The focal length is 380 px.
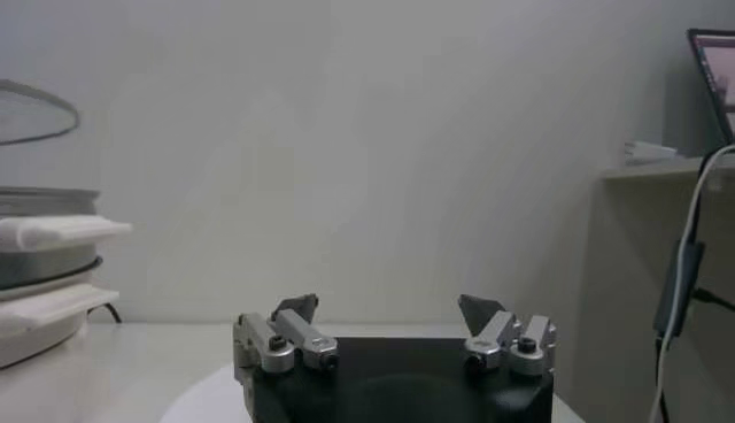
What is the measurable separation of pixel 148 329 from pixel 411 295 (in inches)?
17.61

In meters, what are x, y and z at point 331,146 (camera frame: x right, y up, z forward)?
(-0.071, 0.117, 0.664)

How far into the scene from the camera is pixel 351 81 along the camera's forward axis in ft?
2.169

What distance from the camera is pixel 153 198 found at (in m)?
0.645

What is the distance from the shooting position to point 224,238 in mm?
657

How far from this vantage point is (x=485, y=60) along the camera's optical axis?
26.74 inches

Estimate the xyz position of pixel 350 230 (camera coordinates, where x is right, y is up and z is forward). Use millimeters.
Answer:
(-37, -31, 674)

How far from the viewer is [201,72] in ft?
2.108

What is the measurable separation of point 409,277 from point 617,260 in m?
0.407

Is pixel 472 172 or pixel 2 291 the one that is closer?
pixel 2 291

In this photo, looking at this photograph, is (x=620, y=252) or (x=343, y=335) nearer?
(x=343, y=335)

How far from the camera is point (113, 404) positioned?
1.288 feet

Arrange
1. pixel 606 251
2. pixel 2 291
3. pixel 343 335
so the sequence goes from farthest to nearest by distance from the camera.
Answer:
pixel 606 251, pixel 343 335, pixel 2 291

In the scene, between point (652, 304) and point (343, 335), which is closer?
point (343, 335)

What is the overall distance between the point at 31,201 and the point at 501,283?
2.187ft

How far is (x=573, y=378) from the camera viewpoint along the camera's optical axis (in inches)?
28.42

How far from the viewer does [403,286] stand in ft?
2.249

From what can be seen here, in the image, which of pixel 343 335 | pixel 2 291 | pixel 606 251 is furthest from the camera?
pixel 606 251

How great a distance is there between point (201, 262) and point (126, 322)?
0.163 m

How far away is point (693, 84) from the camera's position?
28.25 inches

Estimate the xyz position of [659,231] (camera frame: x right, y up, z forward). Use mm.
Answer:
(560, -36, 724)

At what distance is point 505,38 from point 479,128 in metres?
0.170

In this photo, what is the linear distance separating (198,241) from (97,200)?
18.3 cm
